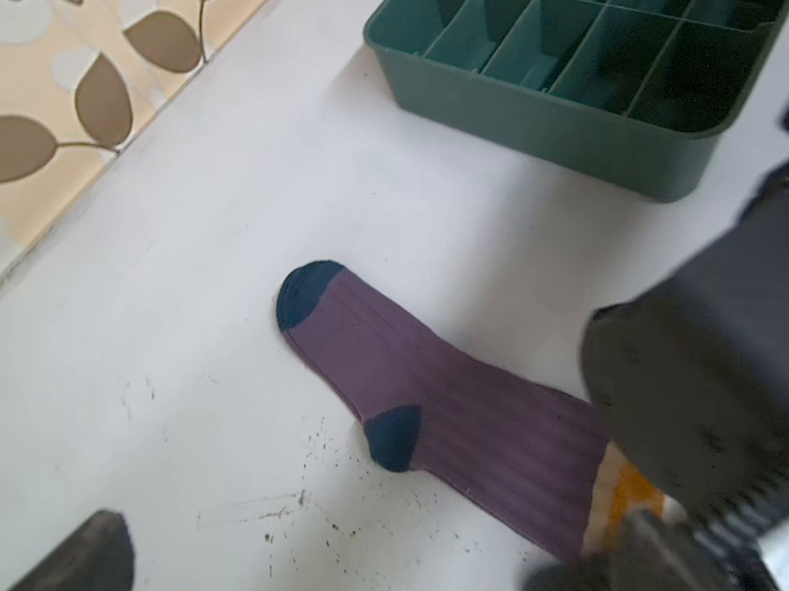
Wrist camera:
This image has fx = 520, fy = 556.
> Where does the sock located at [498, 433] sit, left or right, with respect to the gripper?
Right.
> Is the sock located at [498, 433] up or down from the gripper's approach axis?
Down.
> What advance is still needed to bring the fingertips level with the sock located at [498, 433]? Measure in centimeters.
19.7 cm.
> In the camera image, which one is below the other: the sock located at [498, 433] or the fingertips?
The fingertips.
